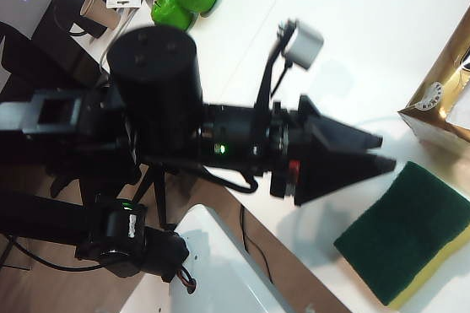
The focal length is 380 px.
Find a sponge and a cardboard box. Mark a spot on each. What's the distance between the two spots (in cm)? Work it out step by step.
Sponge: pixel (421, 221), depth ≈ 30.6 cm
Cardboard box: pixel (429, 109), depth ≈ 29.4 cm
Gap across the image ≈ 8.7 cm
Depth gap = 30.6 - 29.4 = 1.2 cm
Total distance = sqrt(gap across the image^2 + depth gap^2) = sqrt(8.7^2 + 1.2^2) = 8.8 cm
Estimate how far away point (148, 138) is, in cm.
29.8
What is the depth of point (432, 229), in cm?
29.7
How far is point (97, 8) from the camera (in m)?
1.191
